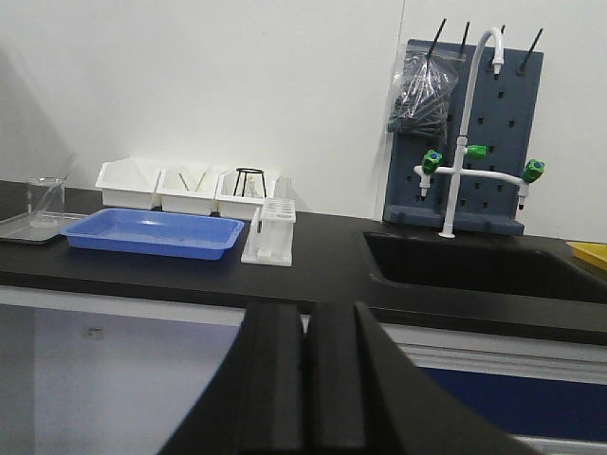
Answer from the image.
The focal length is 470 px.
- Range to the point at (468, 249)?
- Around 1.28 meters
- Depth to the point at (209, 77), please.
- Around 1.42 meters
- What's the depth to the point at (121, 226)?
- Around 1.10 meters
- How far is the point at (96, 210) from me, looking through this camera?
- Around 1.23 meters
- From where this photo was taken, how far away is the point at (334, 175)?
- Around 1.47 meters
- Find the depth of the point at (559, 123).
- Around 1.43 meters
